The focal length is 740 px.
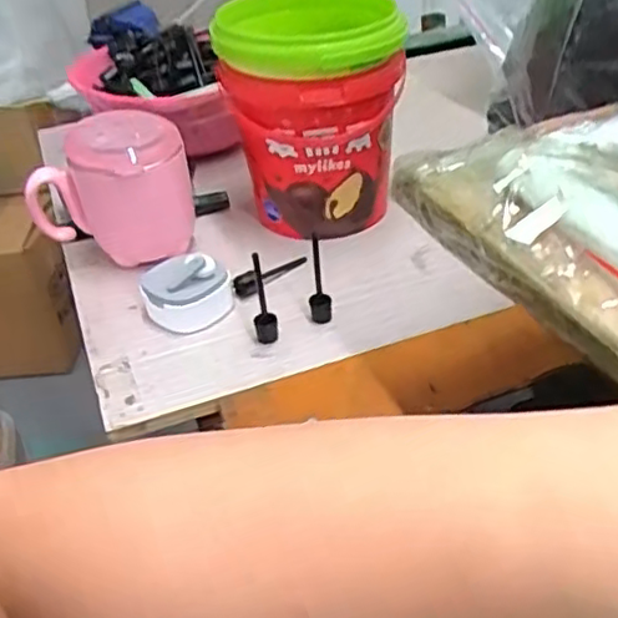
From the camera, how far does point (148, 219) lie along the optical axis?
52.9cm

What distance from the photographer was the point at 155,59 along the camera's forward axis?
0.684 metres

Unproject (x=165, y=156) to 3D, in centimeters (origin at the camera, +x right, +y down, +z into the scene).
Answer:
(-9.8, -10.4, 52.1)

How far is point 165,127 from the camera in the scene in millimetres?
541

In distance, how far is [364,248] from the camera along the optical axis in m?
0.574

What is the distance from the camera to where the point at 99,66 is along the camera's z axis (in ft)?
2.372

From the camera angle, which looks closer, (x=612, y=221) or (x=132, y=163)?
(x=612, y=221)

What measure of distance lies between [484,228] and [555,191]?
0.032 meters

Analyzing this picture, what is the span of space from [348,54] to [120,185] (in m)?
0.174

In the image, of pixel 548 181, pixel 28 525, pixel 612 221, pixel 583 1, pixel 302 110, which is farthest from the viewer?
pixel 302 110

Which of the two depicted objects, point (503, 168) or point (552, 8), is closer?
point (503, 168)

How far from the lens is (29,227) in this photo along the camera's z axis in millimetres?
1342

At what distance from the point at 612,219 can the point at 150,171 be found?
0.330 metres

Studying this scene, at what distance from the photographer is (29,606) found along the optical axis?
18.0 cm

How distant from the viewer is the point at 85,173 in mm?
512

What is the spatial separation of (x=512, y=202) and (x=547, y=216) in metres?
0.019

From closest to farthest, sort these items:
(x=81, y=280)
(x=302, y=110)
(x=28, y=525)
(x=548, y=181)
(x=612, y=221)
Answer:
(x=28, y=525)
(x=612, y=221)
(x=548, y=181)
(x=302, y=110)
(x=81, y=280)

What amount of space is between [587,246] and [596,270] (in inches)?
0.49

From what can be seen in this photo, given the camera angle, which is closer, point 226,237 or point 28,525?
point 28,525

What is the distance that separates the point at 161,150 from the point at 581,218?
1.057 ft

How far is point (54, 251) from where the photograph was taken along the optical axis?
1411mm

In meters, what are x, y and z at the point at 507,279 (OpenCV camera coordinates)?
(0.081, -0.012, 0.299)

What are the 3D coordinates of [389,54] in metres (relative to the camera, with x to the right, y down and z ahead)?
(0.055, -0.172, 0.505)
